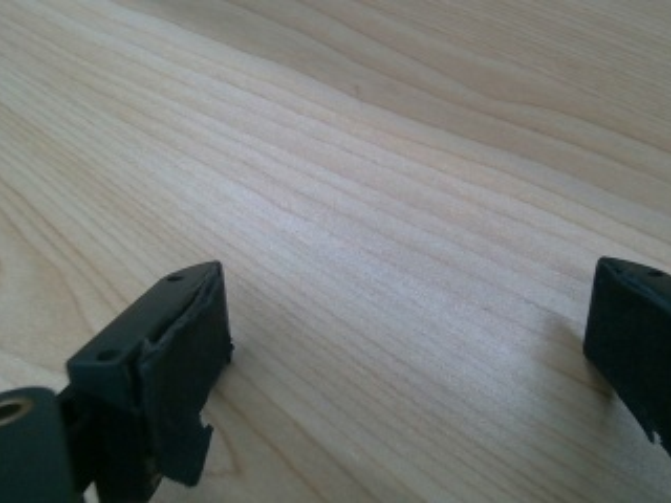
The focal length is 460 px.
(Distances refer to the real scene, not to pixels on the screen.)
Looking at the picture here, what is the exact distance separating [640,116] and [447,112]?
59 mm

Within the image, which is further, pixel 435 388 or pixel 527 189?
pixel 527 189

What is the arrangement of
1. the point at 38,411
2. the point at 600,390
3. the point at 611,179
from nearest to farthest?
the point at 38,411
the point at 600,390
the point at 611,179

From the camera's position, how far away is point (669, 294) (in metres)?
0.068

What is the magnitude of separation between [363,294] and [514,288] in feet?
0.122

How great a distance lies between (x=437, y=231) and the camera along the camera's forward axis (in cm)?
11.8

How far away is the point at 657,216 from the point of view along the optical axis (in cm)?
11.5

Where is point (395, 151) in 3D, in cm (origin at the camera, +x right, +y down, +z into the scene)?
(1.7, -2.9, 13.0)

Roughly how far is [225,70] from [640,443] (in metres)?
0.153

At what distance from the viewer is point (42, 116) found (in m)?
0.147

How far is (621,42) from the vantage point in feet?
0.477

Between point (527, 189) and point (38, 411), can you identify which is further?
point (527, 189)

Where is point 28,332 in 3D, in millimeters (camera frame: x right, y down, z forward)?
(-72, 19, 113)

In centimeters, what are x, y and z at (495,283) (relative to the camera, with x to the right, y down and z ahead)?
(4.0, 0.8, 11.0)

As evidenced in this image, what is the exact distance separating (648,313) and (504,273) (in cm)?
4.3

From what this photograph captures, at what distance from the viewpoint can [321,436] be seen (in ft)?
0.318

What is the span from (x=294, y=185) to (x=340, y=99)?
3.5 cm

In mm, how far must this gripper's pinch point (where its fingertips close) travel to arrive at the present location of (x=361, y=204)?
25

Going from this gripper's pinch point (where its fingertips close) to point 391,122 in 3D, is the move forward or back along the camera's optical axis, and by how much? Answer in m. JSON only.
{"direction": "forward", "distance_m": 0.024}

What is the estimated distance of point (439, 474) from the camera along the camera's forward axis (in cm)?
9.2

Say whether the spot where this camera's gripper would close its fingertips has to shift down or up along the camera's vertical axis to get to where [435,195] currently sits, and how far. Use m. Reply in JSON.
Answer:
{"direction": "up", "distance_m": 0.022}

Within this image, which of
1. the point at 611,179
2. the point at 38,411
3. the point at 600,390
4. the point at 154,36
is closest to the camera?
the point at 38,411

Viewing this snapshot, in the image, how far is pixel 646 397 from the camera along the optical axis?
0.071 m

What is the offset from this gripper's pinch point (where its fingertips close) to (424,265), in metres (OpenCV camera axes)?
(0.005, -0.003, 0.002)

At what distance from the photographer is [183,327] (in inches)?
2.79

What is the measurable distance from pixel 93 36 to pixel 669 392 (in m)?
0.192

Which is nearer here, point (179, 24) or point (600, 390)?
point (600, 390)
